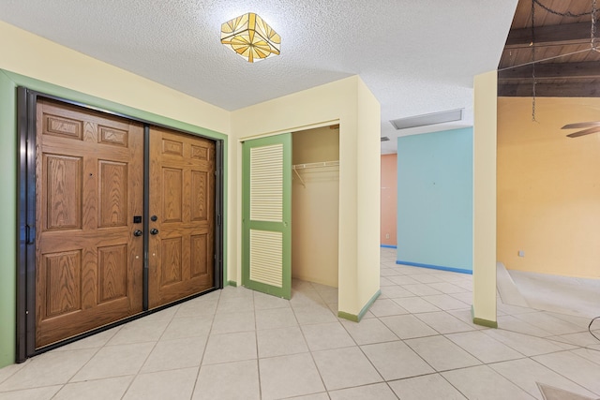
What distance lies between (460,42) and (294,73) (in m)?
1.50

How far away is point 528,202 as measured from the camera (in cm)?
342

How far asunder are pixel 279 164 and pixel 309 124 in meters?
0.64

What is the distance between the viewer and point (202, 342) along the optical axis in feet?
6.83

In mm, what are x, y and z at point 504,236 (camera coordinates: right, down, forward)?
(2970, 530, 3385)

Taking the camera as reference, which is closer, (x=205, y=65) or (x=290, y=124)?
(x=205, y=65)

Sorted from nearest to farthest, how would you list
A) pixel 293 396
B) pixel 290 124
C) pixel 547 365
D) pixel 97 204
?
pixel 293 396 < pixel 547 365 < pixel 97 204 < pixel 290 124

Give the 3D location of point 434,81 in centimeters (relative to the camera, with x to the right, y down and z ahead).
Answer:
(153, -135, 266)

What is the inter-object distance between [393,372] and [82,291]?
2.78m

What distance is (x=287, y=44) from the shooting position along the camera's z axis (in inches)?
78.6

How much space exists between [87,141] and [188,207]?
1193mm

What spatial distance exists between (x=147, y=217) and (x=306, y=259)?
7.68 ft

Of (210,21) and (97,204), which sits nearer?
(210,21)

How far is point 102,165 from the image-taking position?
7.59 feet

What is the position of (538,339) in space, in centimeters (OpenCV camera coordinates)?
(217, 127, 212)

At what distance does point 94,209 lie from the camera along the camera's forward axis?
7.39ft

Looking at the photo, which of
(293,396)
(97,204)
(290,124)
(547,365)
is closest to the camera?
(293,396)

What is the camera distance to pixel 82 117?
7.20ft

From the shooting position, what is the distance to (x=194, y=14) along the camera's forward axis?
166 centimetres

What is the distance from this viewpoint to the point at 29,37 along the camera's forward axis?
6.11ft

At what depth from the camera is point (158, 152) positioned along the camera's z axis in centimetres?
275

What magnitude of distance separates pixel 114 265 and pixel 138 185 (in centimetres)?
86

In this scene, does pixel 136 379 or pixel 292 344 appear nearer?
pixel 136 379
